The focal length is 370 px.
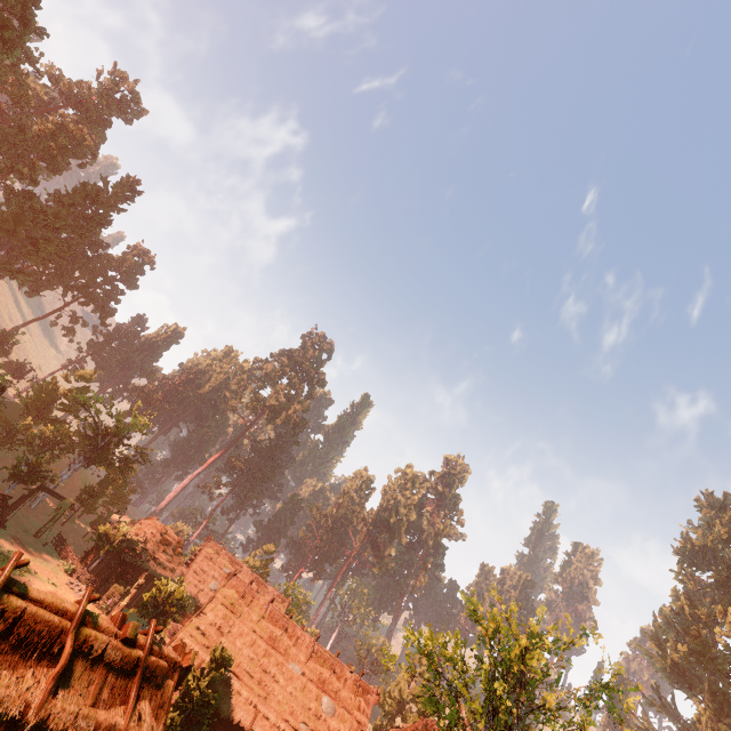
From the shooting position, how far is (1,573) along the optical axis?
6.77 metres

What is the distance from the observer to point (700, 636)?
59.9 m

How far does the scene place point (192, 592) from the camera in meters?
37.2

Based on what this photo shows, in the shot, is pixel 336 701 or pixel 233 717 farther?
pixel 336 701

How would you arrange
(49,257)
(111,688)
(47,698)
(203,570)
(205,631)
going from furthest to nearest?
(49,257), (203,570), (205,631), (111,688), (47,698)

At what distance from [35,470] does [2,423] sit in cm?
1294

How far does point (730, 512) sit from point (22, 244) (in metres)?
131

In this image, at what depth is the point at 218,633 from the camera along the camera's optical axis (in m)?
22.5

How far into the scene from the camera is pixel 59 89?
53094 mm

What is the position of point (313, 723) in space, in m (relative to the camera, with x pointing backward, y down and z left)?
(-20.84, 20.42, 2.96)

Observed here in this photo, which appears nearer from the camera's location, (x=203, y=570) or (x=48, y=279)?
(x=203, y=570)

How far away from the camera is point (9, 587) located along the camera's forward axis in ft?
22.6

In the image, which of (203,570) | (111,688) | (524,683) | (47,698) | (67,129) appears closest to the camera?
(47,698)

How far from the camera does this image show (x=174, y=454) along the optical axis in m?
76.7

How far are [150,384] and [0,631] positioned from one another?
236 ft

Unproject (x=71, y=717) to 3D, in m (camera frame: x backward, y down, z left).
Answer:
(-6.90, 6.65, 5.55)

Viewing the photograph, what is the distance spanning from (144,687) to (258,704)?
16.4m

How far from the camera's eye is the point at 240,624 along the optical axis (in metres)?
23.5

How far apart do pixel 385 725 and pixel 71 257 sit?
77.4m

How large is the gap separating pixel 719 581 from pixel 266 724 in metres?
86.9

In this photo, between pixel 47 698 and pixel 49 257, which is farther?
pixel 49 257

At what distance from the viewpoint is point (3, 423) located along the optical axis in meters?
43.0

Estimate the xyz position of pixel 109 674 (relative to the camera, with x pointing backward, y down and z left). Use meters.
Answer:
(-7.89, 6.67, 5.53)
